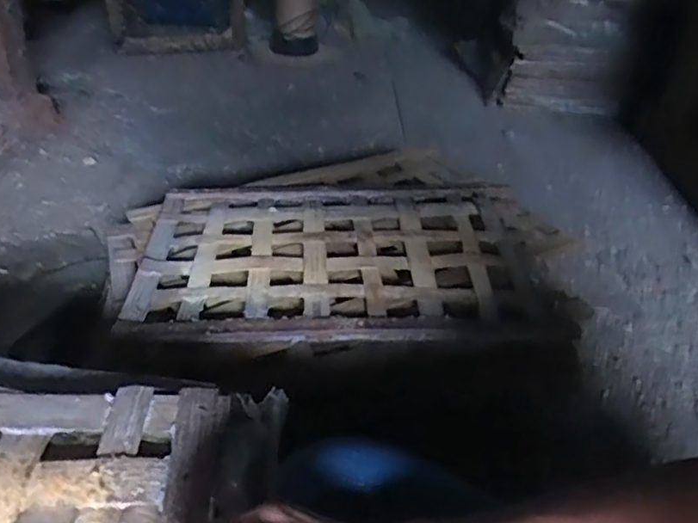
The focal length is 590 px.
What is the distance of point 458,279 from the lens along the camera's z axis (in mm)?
721

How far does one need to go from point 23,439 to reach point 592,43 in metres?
1.605

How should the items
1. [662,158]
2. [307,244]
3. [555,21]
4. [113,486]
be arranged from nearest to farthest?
[113,486]
[307,244]
[662,158]
[555,21]

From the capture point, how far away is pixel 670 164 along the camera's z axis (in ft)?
3.812

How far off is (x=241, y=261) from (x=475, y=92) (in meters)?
1.156

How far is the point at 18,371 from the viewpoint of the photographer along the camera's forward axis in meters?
0.471

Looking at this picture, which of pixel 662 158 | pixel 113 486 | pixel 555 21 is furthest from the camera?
pixel 555 21

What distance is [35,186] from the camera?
110.0 centimetres

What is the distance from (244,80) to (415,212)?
1.062 metres

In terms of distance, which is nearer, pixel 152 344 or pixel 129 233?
pixel 152 344

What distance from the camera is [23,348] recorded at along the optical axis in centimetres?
71.4

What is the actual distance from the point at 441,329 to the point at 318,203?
30.9 centimetres

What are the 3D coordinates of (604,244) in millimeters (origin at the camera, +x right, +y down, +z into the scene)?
(464, -30, 1064)

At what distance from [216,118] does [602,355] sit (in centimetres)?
105.8

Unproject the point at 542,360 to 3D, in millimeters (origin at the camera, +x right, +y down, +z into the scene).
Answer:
(217, 111, 657)

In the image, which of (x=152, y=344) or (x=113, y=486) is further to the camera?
(x=152, y=344)

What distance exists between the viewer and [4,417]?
409mm

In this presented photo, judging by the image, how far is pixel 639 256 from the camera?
1.027 metres

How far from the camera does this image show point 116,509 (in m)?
0.360

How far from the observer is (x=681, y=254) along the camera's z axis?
3.363 feet

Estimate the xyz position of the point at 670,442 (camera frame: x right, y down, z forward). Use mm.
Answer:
(376, 212, 685)

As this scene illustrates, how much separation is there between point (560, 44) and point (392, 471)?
4.930ft

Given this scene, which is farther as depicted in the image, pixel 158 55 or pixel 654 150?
pixel 158 55
